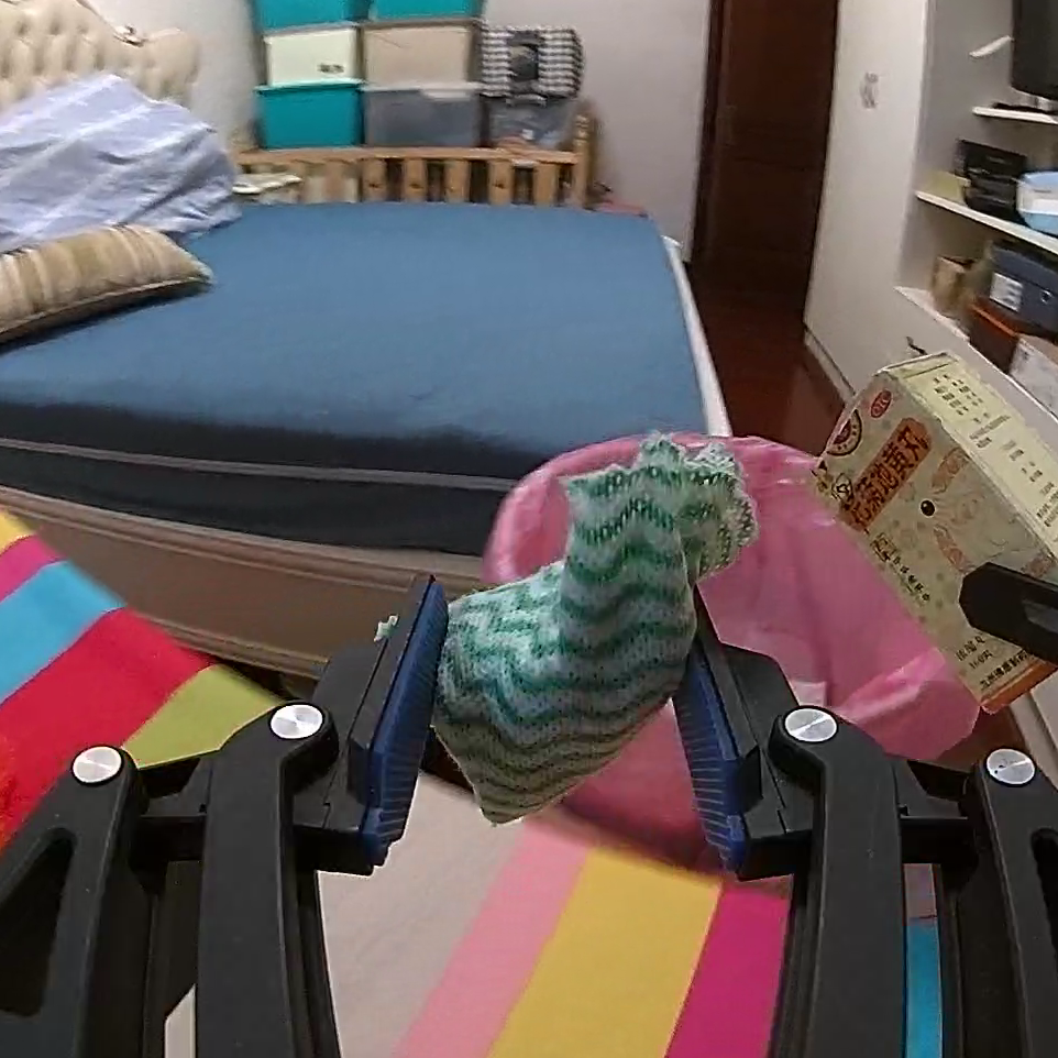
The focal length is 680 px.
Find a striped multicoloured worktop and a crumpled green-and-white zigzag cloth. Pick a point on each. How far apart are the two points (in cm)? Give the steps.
Striped multicoloured worktop: pixel (583, 978), depth ≈ 15.0 cm
Crumpled green-and-white zigzag cloth: pixel (566, 649), depth ≈ 9.1 cm
Offset in the image plane ≈ 12.9 cm
Depth offset = 15.0 − 9.1 = 5.9 cm
Total distance = √(offset in the image plane² + depth offset²) = √(12.9² + 5.9²) = 14.2 cm
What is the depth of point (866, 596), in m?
0.369
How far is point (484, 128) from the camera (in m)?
2.913
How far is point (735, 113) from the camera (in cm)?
320.8
